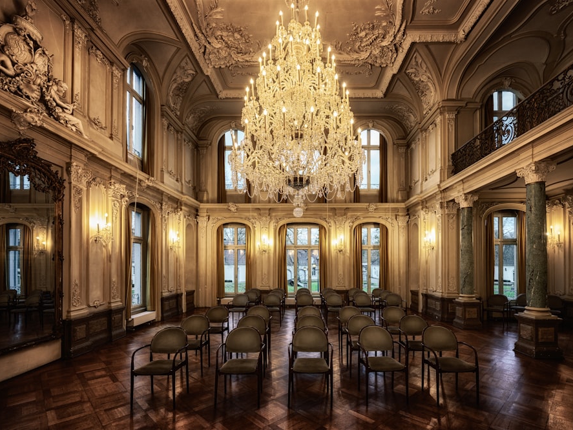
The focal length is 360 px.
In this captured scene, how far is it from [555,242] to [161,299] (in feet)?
35.5

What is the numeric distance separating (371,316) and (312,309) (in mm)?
4265

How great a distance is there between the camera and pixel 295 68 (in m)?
6.01

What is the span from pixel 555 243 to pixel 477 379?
7.45 metres

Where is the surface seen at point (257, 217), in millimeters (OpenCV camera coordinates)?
(-1054, 93, 13190)

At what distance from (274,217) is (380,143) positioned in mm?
4846

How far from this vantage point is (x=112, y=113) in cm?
758

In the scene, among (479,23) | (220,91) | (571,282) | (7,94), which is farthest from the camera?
(220,91)

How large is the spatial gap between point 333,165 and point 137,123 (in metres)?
5.64

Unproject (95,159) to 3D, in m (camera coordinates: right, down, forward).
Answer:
(-3.59, -1.05, 6.88)

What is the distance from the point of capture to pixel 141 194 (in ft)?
29.2

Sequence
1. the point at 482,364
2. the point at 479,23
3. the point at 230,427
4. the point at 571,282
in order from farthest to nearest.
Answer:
1. the point at 571,282
2. the point at 479,23
3. the point at 482,364
4. the point at 230,427

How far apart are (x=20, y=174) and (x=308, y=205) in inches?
352

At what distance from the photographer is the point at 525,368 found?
5456 mm

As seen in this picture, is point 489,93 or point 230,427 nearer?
point 230,427

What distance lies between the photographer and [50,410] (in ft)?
13.7

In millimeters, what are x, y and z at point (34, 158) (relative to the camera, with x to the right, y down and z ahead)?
(-3728, -834, 5450)

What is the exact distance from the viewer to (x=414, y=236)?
12.4 meters

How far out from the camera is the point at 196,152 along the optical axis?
13449mm

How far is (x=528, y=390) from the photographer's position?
4563mm

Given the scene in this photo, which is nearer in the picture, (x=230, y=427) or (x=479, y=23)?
(x=230, y=427)

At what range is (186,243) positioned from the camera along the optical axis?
12515mm

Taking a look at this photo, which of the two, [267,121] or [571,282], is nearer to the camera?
[267,121]
